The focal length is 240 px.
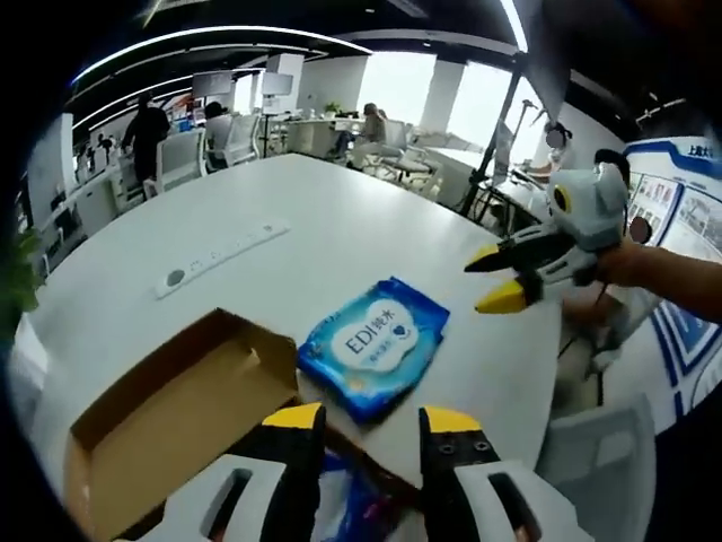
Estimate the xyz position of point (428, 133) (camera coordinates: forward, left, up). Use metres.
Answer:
(3.425, -0.964, 2.880)

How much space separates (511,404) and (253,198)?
708mm

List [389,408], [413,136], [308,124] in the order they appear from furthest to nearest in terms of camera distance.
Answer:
[413,136], [308,124], [389,408]

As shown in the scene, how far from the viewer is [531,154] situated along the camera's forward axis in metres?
2.606

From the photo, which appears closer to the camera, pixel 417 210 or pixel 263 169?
pixel 417 210

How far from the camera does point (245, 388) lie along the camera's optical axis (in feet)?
0.534

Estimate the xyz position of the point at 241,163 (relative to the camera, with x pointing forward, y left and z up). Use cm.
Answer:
(185.1, 131.7, 134.1)

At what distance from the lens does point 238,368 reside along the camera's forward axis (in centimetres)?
18.8

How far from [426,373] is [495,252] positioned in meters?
0.167

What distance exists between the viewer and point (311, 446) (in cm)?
6.8

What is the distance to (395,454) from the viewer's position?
20.7 centimetres

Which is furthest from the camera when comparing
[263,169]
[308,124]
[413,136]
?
[413,136]

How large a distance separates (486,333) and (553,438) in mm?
204

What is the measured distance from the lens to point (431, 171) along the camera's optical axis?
2547mm

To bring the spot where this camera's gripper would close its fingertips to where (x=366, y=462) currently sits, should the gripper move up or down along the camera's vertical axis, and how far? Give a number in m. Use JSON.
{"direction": "down", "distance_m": 0.067}

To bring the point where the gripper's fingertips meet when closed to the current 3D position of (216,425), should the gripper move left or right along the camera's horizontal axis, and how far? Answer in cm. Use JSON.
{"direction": "left", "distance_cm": 11.3}

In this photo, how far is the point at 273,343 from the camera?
16.8 cm

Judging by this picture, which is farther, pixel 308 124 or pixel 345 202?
pixel 308 124

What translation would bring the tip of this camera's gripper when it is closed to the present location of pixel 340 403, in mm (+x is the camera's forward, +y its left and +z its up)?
(113, 33, -64)

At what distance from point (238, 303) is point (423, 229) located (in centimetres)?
43.0

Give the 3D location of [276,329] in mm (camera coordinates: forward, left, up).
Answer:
(289, 124, -41)

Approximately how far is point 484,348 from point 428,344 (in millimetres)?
115

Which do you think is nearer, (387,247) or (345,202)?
(387,247)

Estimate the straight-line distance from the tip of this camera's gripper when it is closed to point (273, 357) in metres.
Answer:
0.091

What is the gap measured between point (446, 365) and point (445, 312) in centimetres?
7.1

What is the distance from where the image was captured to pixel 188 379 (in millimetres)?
183

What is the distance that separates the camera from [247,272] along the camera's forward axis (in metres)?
0.349
